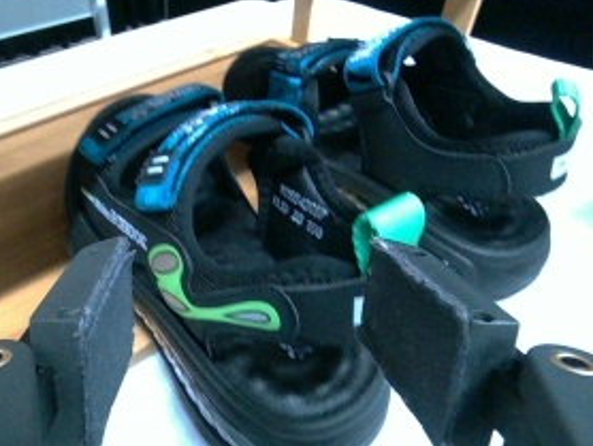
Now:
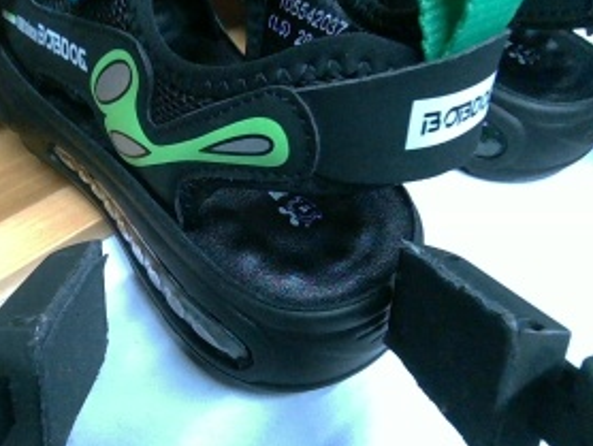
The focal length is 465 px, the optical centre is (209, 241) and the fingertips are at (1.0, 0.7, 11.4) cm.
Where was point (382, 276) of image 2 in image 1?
[354, 396]
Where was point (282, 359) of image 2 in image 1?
out of view
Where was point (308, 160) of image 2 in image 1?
[292, 329]
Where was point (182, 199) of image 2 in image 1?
[211, 341]
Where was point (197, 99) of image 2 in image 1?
[221, 285]
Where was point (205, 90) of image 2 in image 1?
[226, 281]
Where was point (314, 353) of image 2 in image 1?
out of view
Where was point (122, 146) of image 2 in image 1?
[170, 300]
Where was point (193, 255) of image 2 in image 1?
[218, 380]
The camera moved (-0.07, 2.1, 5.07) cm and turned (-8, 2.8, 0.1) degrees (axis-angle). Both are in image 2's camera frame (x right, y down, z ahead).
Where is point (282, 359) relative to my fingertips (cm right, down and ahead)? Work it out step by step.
In image 1: out of view, so can't triangulate
Depth: about 10.7 cm
Right of the camera = (x - centre x) * depth / focal length = (282 - 209) * 10.7 / 465 = 1.7 cm
Down from the camera = (y - centre y) * depth / focal length = (359 - 241) * 10.7 / 465 = 2.7 cm
Offset = (right, down, depth) - fingertips = (1.7, 2.7, 10.7) - (1.0, 0.7, 11.4) = (0.7, 2.0, -0.7) cm
Would closing now pinch that exact spot? maybe
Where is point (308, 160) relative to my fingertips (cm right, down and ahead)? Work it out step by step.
In image 1: (292, 329)
Lens distortion: small
Corrected for the turn = (292, 329) rotated by (8, -2.8, -0.1) degrees = (268, 263)
Parallax in y = 263 - 160 = 103 px
Pixels from centre = 263 - 241 = 22 px
Depth = (focal length * move down - pixels from centre * move ahead) / parallax = (465 * 2.1 - 22 * 5.07) / 103 = (976.5 - 111.54) / 103 = 864.96 / 103 = 8.4 cm
Right of the camera = (x - centre x) * depth / focal length = (308 - 209) * 8.4 / 465 = 1.8 cm
Down from the camera = (y - centre y) * depth / focal length = (160 - 241) * 8.4 / 465 = -1.5 cm
Offset = (right, down, depth) - fingertips = (1.8, -1.5, 8.4) - (1.0, 0.7, 11.4) = (0.8, -2.2, -3.0) cm
Would closing now pinch that exact spot? no
